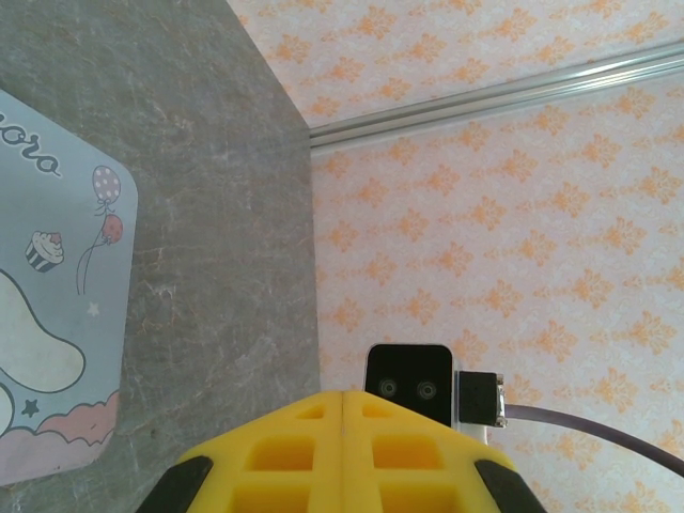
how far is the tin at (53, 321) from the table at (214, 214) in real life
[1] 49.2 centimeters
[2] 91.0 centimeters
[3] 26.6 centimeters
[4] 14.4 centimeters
3
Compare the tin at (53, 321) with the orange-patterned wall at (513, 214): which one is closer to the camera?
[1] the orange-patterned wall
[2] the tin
2
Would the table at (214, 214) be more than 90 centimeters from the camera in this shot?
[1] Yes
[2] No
2
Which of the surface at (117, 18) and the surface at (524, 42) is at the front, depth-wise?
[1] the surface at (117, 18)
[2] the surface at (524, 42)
1
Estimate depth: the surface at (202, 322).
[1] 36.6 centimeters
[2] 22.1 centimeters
1
